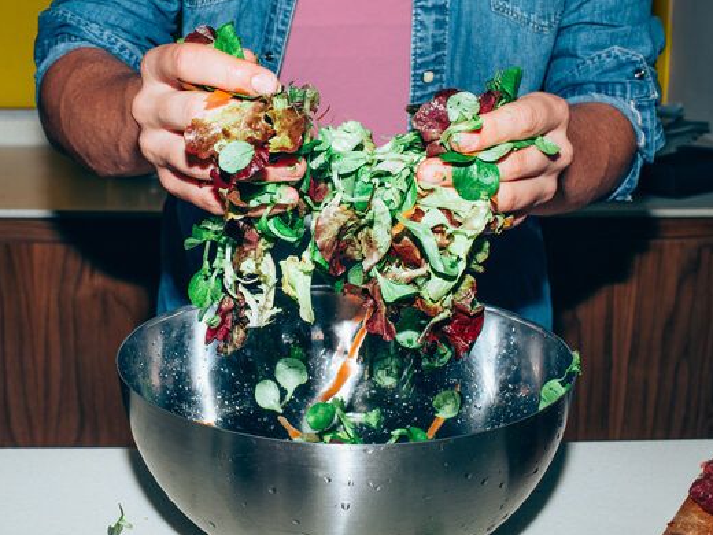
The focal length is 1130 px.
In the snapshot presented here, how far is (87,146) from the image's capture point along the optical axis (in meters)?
1.16

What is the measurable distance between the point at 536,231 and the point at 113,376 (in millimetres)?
1116

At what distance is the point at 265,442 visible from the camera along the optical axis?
0.79 metres

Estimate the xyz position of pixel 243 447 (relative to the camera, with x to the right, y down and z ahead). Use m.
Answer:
(-0.08, 0.13, 0.80)

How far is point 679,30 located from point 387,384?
79.2 inches

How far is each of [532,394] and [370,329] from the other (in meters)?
0.21

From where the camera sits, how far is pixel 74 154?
3.92 ft

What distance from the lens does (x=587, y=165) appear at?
1.19m

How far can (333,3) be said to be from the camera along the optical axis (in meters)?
1.33

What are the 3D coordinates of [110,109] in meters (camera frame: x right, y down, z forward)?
(-0.25, -0.16, 1.13)

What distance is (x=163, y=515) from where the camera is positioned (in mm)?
1017

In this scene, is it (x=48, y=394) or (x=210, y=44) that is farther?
(x=48, y=394)

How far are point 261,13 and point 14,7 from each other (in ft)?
4.95

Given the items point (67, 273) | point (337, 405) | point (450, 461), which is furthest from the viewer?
point (67, 273)

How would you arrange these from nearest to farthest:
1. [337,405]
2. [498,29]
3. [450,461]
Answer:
1. [450,461]
2. [337,405]
3. [498,29]

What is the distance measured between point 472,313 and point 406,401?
211 millimetres

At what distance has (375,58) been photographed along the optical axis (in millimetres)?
1340

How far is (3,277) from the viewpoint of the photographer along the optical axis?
86.5 inches

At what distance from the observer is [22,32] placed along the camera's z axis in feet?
8.73

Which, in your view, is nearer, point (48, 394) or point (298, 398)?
point (298, 398)

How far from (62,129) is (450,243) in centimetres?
52

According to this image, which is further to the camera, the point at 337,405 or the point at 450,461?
the point at 337,405

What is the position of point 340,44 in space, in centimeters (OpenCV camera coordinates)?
(-2, -26, 134)
